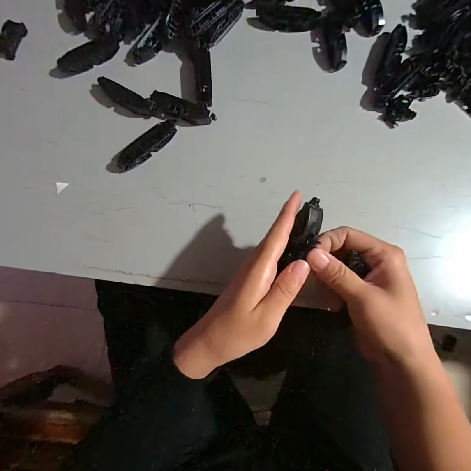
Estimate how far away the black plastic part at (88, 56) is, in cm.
31.9
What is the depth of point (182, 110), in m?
0.312
